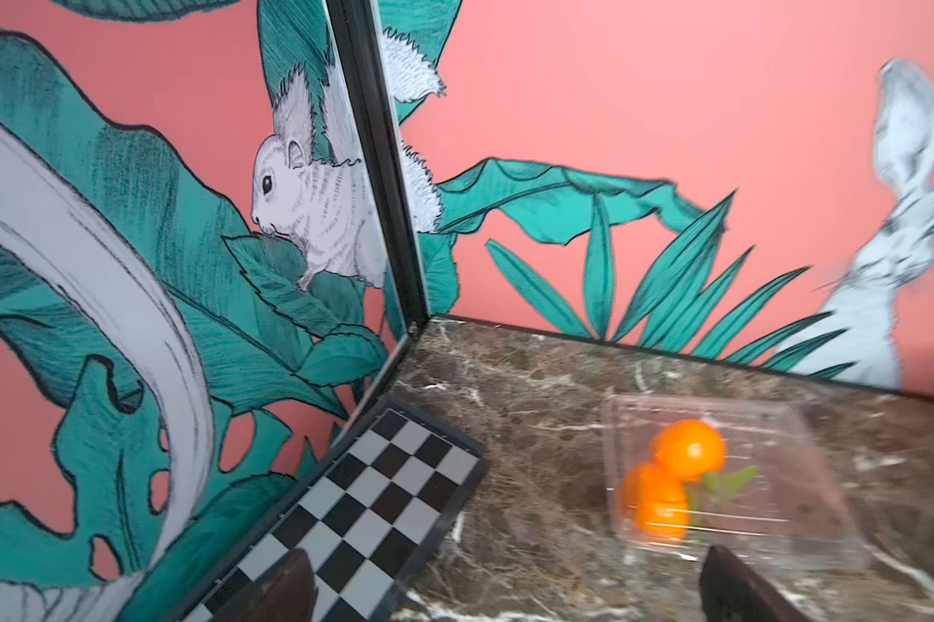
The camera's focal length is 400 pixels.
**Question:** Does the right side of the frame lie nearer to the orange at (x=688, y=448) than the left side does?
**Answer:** yes

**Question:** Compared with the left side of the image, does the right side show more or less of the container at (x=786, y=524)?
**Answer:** more

